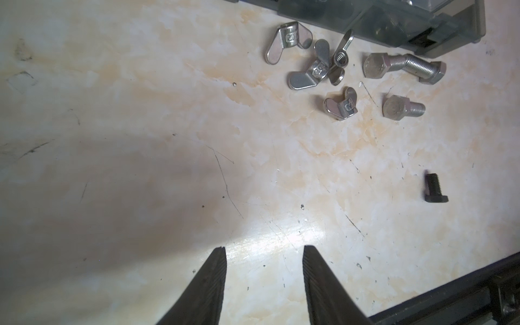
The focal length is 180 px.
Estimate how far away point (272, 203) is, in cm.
16.7
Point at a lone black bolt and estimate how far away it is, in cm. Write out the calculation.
Position in the image: (435, 187)
Opposite edges: (436, 174), (436, 202)
Size in pixels = 202 − 174 = 28 px
Actual size ≈ 3.2 cm
Distance = focal length × actual size / size in pixels = 180 × 3.2 / 28 = 20.6 cm
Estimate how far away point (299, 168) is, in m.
0.18
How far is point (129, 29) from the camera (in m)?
0.14
